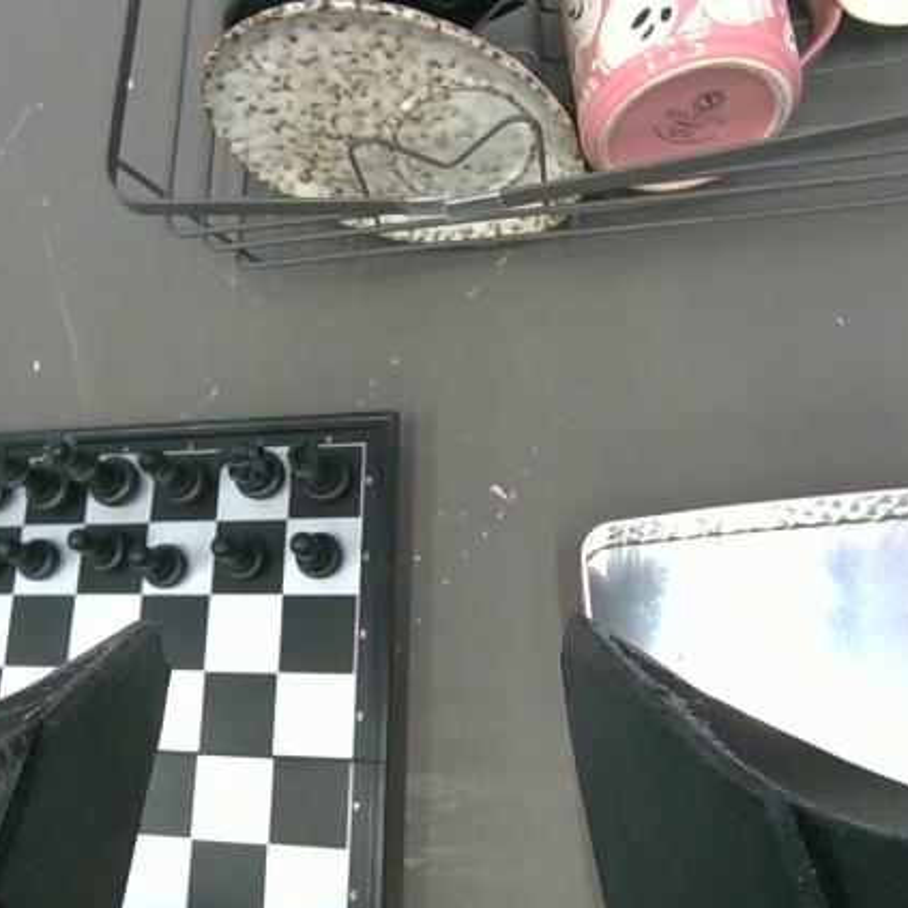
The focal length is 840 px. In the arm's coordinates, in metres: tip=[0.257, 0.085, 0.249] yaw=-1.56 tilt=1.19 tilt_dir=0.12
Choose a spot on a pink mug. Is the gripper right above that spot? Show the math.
Pink mug: pixel (679, 76)
Where the gripper would land: (502, 724)
Gap right in the picture ~ 0.085 m
Gap up in the picture ~ 0.227 m
Picture right, in the arm's axes = (cos(yaw), sin(yaw)) = (cos(-1.56), sin(-1.56)) = (0.011, -1.000)
Picture up, in the arm's axes = (-sin(yaw), cos(yaw)) = (1.000, 0.011)
Move = gap right * picture right + gap up * picture up = 0.085 * (0.011, -1.000) + 0.227 * (1.000, 0.011) = (0.228, -0.083) m
New position = tip + move = (0.257, 0.085) + (0.228, -0.083) = (0.485, 0.002) m
Length of the move = sqrt(0.228**2 + (-0.083)**2) = 0.243 m
Lined up (within 0.02 m)? 0.243 >= 0.02, so no
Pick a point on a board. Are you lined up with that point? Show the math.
Board: pixel (269, 836)
Where the gripper would land: (502, 724)
Gap right in the picture ~ -0.099 m
Gap up in the picture ~ -0.047 m
Picture right, in the arm's axes = (cos(yaw), sin(yaw)) = (cos(-1.56), sin(-1.56)) = (0.011, -1.000)
Picture up, in the arm's axes = (-sin(yaw), cos(yaw)) = (1.000, 0.011)
Move = gap right * picture right + gap up * picture up = -0.099 * (0.011, -1.000) + (-0.047) * (1.000, 0.011) = (-0.048, 0.098) m
New position = tip + move = (0.257, 0.085) + (-0.048, 0.098) = (0.209, 0.183) m
Length of the move = sqrt((-0.048)**2 + 0.098**2) = 0.109 m
Lined up (within 0.02 m)? 0.109 >= 0.02, so no
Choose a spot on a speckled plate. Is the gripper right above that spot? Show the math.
Speckled plate: pixel (312, 76)
Where the gripper would land: (502, 724)
Gap right in the picture ~ -0.058 m
Gap up in the picture ~ 0.257 m
Picture right, in the arm's axes = (cos(yaw), sin(yaw)) = (cos(-1.56), sin(-1.56)) = (0.011, -1.000)
Picture up, in the arm's axes = (-sin(yaw), cos(yaw)) = (1.000, 0.011)
Move = gap right * picture right + gap up * picture up = -0.058 * (0.011, -1.000) + 0.257 * (1.000, 0.011) = (0.256, 0.061) m
New position = tip + move = (0.257, 0.085) + (0.256, 0.061) = (0.513, 0.146) m
Length of the move = sqrt(0.256**2 + 0.061**2) = 0.263 m
Lined up (within 0.02 m)? 0.263 >= 0.02, so no
